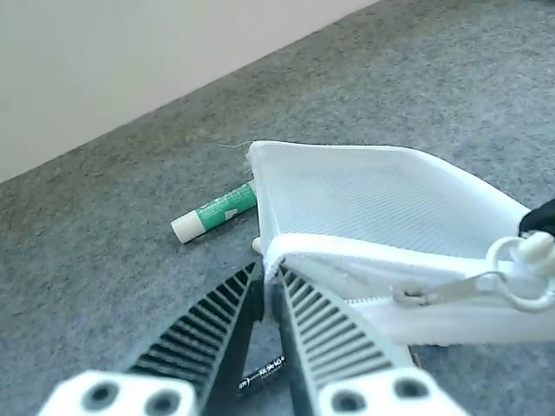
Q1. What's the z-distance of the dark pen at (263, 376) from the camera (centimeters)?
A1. Estimated at 24.1 cm.

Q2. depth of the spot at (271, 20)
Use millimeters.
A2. 499 mm from the camera.

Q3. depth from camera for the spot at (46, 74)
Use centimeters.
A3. 41.4 cm or so.

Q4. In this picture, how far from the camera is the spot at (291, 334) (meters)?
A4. Close to 0.103 m.

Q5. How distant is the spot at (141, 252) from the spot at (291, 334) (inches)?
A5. Roughly 10.2 in.

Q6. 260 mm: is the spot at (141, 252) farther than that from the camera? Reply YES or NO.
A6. YES

